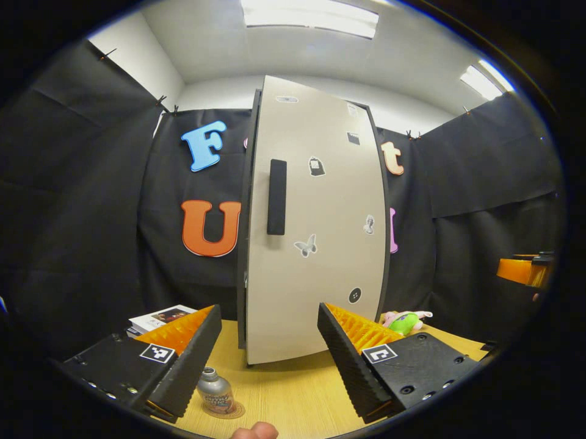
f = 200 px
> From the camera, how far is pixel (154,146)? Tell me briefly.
84.9 centimeters, roughly.
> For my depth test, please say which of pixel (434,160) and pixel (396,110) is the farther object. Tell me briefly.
Looks like pixel (396,110).
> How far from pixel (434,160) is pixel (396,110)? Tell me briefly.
The distance is about 101.2 centimeters.
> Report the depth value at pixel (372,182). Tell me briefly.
48.9 centimeters.
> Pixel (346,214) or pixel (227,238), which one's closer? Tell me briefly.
It looks like pixel (346,214) is nearer.
